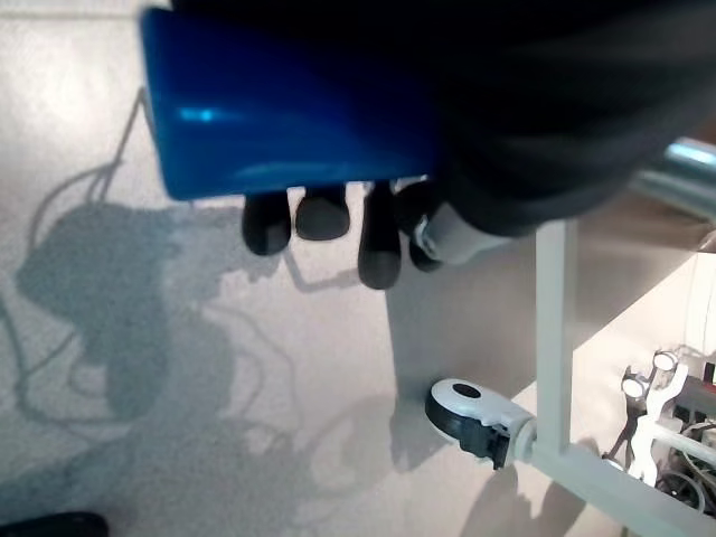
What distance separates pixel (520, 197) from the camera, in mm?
Roughly 75 millimeters from the viewpoint.
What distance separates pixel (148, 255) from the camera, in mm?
Roughly 326 millimeters from the viewpoint.
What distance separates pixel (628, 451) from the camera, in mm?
Roughly 1006 millimeters from the viewpoint.
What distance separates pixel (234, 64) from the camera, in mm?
Roughly 69 millimeters from the viewpoint.
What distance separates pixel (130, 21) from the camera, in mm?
Roughly 298 millimeters from the viewpoint.
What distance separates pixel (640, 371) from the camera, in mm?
Roughly 1023 millimeters from the viewpoint.
